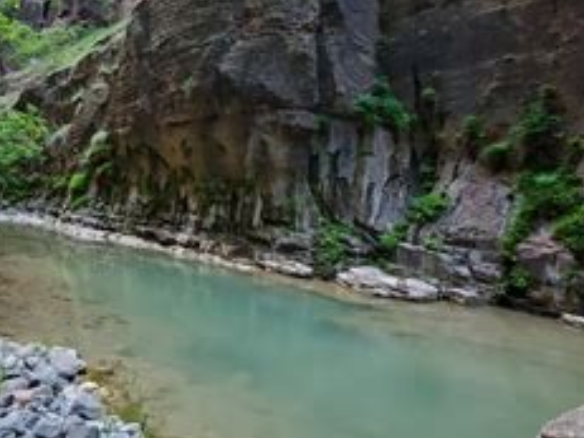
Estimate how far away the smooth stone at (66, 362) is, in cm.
454.3
